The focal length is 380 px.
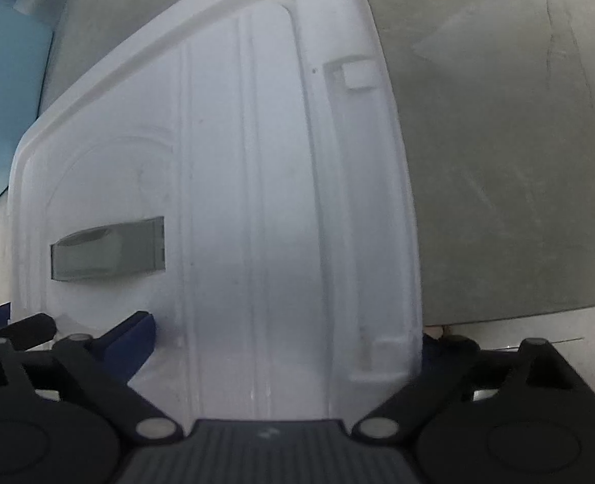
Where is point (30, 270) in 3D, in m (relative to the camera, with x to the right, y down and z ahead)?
(-0.172, 0.020, 0.200)

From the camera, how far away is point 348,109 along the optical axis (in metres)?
0.091

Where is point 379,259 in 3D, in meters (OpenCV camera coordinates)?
(0.019, 0.004, 0.087)

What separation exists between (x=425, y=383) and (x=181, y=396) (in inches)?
3.61

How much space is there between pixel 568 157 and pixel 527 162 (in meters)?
0.013

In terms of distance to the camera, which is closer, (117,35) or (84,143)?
(84,143)

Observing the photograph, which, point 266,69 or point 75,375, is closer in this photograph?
point 75,375

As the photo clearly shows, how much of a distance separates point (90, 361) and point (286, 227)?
62mm

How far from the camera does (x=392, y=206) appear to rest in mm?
86

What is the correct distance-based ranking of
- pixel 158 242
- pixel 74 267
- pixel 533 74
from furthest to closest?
pixel 74 267
pixel 158 242
pixel 533 74

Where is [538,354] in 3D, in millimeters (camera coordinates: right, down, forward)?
(63, 29, 81)

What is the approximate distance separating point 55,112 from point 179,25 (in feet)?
0.364

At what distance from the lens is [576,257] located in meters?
0.082

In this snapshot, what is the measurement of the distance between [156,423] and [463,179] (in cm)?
9.7

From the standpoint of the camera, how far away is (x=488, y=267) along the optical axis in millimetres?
95

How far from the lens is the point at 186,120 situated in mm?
126

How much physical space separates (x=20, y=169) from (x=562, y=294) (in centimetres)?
30.3

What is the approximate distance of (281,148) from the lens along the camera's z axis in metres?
0.107

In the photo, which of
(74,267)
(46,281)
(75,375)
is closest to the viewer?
(75,375)

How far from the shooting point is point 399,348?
0.084m

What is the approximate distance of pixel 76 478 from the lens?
0.128 ft

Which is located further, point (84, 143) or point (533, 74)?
point (84, 143)

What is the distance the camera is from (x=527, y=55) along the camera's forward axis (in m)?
0.089
